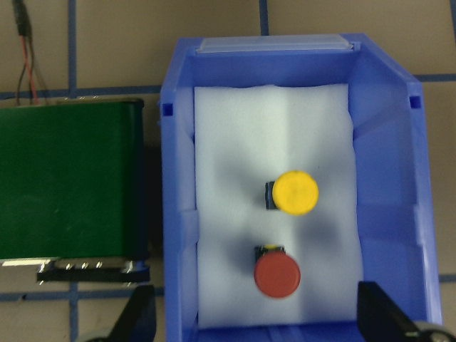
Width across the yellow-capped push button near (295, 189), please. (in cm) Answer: 3.8 centimetres.
